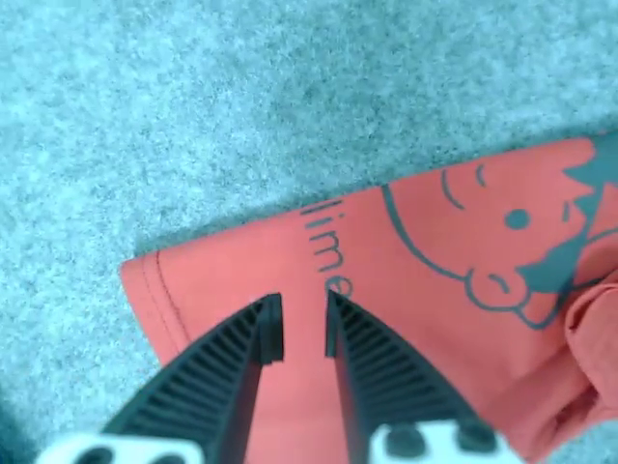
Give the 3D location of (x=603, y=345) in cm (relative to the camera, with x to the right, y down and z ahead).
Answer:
(13.1, 5.0, 19.3)

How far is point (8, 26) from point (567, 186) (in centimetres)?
24.0

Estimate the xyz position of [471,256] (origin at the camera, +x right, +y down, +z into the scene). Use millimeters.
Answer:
(72, 10, 191)

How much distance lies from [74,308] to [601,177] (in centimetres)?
23.5

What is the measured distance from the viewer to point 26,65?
0.178m

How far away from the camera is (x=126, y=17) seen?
17.5 centimetres

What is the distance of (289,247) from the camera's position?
0.190 meters

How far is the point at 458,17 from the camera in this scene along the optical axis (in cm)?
17.5

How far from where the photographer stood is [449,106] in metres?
0.181

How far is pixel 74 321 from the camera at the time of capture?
19.9cm

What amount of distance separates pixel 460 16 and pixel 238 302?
0.151m

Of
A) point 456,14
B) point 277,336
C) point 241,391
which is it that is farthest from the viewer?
point 456,14

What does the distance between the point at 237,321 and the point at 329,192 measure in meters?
0.087

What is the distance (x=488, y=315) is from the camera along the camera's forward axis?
0.197 meters

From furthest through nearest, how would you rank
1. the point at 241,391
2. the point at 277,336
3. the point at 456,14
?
the point at 456,14 → the point at 277,336 → the point at 241,391

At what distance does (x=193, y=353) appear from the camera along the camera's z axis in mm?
102

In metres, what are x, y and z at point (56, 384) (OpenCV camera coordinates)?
(-0.117, 0.071, 0.204)

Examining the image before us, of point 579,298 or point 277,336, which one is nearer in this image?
point 277,336

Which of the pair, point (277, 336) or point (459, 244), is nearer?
point (277, 336)

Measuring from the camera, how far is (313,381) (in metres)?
0.203

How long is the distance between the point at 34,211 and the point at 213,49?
104mm

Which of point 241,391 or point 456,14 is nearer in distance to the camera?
point 241,391

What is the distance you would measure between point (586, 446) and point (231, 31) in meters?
0.251
